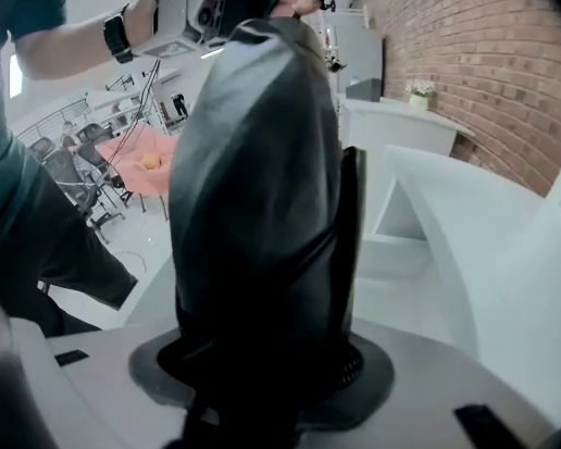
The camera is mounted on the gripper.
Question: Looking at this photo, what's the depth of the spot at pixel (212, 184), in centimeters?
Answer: 6.4

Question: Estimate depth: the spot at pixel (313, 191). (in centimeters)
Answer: 7.1

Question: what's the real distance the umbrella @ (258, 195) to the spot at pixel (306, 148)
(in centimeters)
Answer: 2.9

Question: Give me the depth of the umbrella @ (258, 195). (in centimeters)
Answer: 6.6

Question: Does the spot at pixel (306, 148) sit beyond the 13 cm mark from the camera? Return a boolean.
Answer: false

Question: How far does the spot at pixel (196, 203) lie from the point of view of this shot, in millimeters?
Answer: 64

